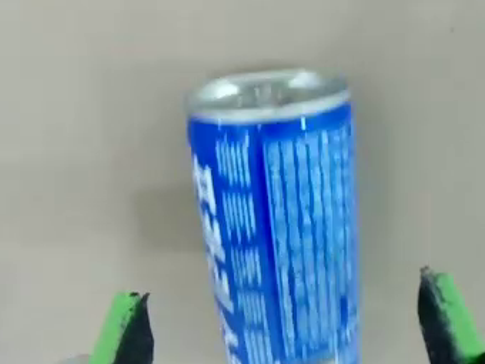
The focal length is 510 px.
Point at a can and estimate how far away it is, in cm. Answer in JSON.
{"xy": [270, 132], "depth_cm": 14.0}
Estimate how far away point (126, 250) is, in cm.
20.8
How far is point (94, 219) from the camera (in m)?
0.203
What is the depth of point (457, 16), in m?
0.180
